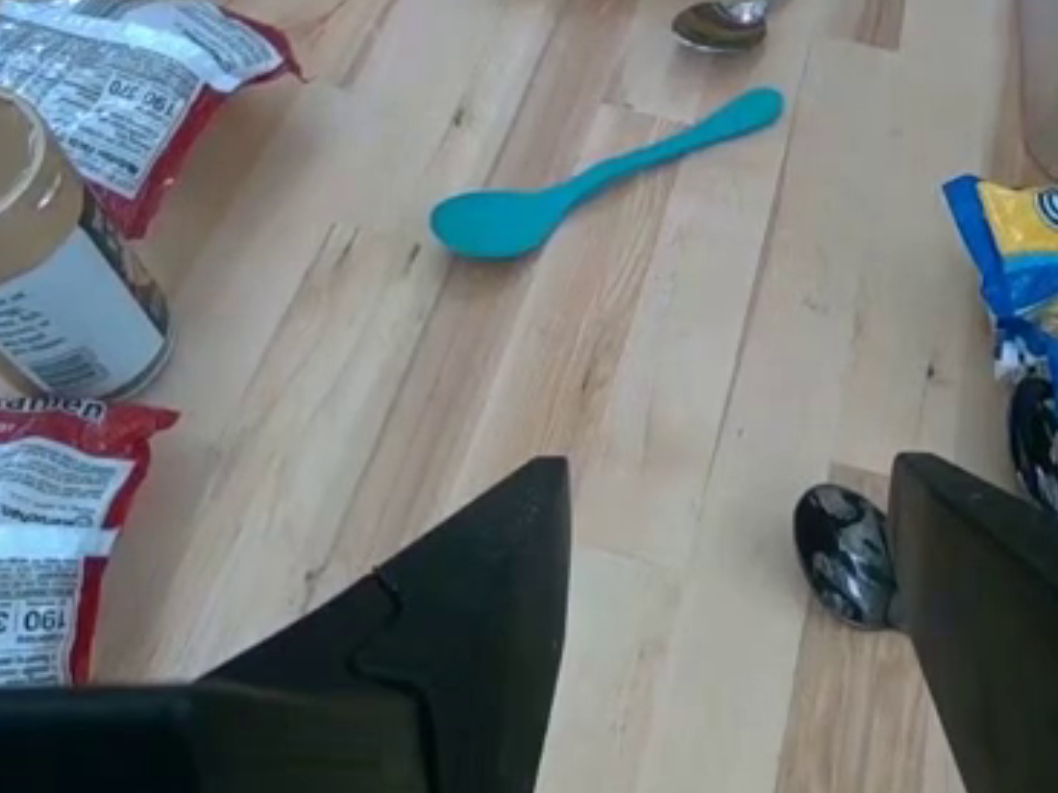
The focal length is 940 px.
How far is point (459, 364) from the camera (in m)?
0.36
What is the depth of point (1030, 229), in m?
0.36
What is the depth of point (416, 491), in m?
0.33
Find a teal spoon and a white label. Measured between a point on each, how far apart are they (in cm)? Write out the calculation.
Teal spoon: pixel (497, 223), depth: about 38.5 cm
White label: pixel (61, 321), depth: about 28.9 cm
Offset across the image: about 12.7 cm
Depth offset = 38.5 - 28.9 = 9.6 cm
Total distance = sqrt(offset across the image^2 + depth offset^2) = sqrt(12.7^2 + 9.6^2) = 15.9 cm
